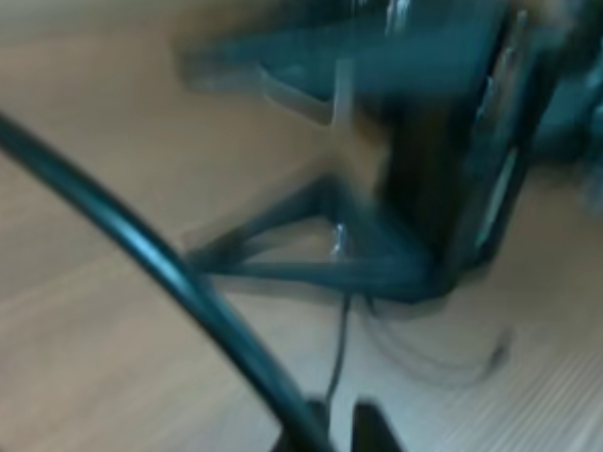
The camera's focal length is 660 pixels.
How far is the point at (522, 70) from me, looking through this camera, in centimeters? 18.1 centimeters
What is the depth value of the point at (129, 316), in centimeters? 52.3 centimeters
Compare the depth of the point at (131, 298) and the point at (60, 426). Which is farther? the point at (131, 298)
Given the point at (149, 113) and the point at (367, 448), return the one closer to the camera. the point at (367, 448)
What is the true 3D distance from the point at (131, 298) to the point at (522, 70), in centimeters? 41.4 centimeters
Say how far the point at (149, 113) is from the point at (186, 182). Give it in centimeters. 8.3 centimeters
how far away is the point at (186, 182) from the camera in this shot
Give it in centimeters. 61.7 centimeters
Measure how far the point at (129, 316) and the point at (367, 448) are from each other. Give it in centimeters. 46.9 centimeters
